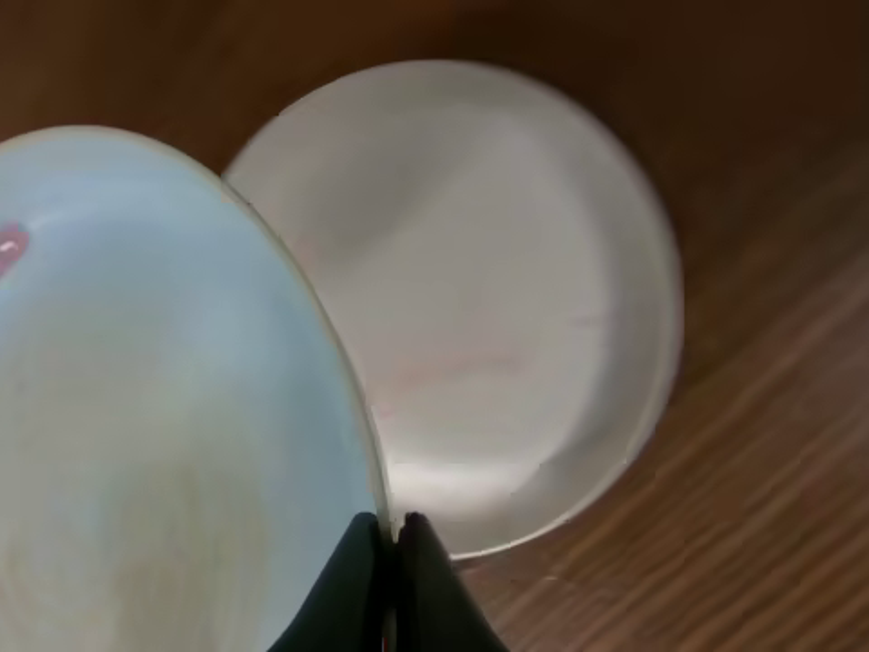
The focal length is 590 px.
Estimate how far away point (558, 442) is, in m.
0.22
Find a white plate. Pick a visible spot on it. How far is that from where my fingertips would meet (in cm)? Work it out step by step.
Where the fingertips would meet: at (388, 539), depth: about 9.5 cm
White plate: at (449, 192), depth: about 23.0 cm
Forward = object depth - fingertip depth = 23.0 - 9.5 = 13.5 cm
Right of the fingertips: about 2.4 cm
Down from the fingertips: about -8.6 cm
Straight-line distance = sqrt(forward^2 + right^2 + down^2) = sqrt(13.5^2 + 2.4^2 + (-8.6)^2) = 16.2 cm
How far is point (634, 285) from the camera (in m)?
0.21
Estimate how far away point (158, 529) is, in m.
0.13
